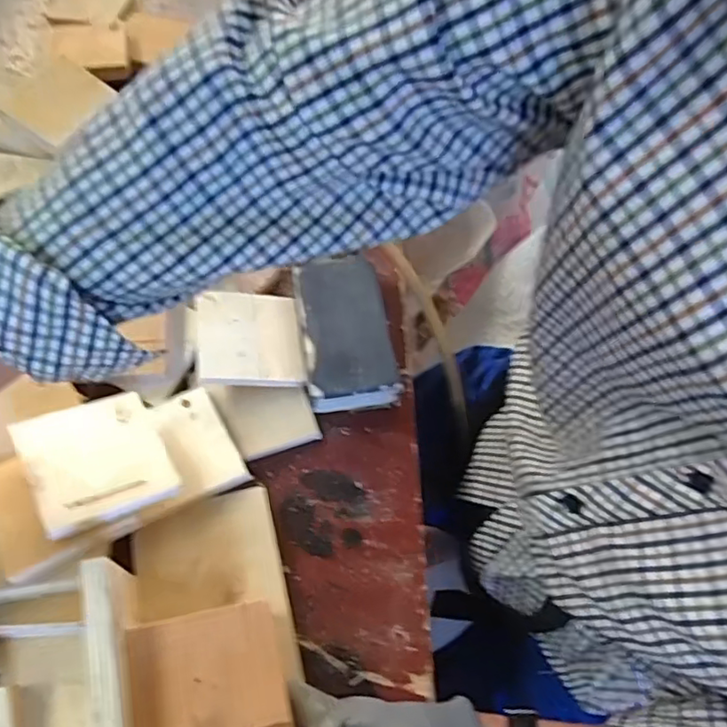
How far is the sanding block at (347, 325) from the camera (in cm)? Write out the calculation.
Edge pixels: (336, 257), (357, 411)
Actual size ~ 13.5 cm
Size in the image = sqrt((357 - 336)**2 + (411 - 257)**2) = 155 px
Focal length ~ 600 px
Depth = focal length * actual size / size in the image = 600 * 13.5 / 155 = 52.3 cm
